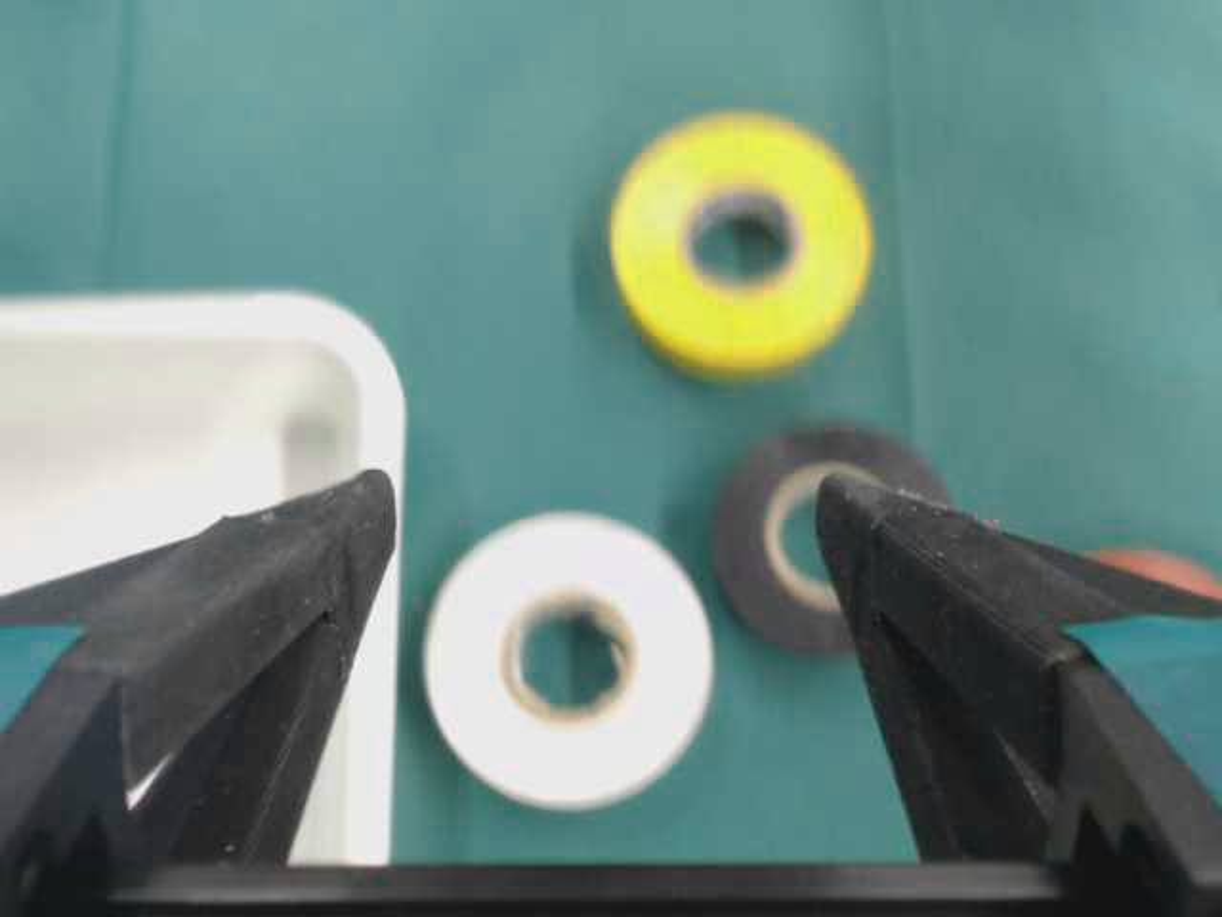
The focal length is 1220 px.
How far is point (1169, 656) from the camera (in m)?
0.10
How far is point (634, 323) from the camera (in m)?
0.37
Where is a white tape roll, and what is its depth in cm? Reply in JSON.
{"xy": [554, 759], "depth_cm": 32.7}
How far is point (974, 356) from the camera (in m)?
0.37
